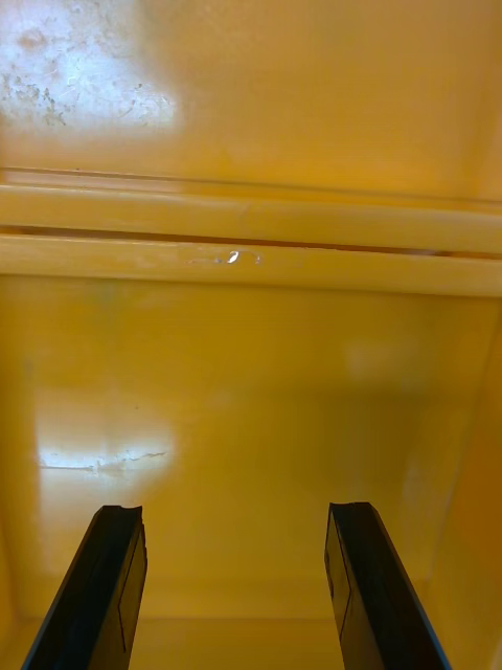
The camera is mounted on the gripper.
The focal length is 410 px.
Measure the straight-line distance from the yellow bin at (252, 398) to the point at (127, 265). In cm, please. Answer: 12.4
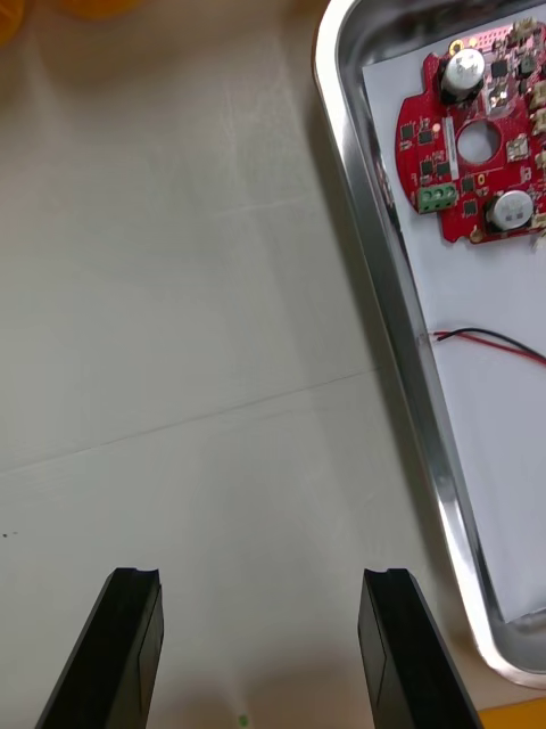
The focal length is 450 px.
Measure the straight-line distance from the point at (454, 595) to the circuit board at (479, 149). In cm, please. Answer: 23.2
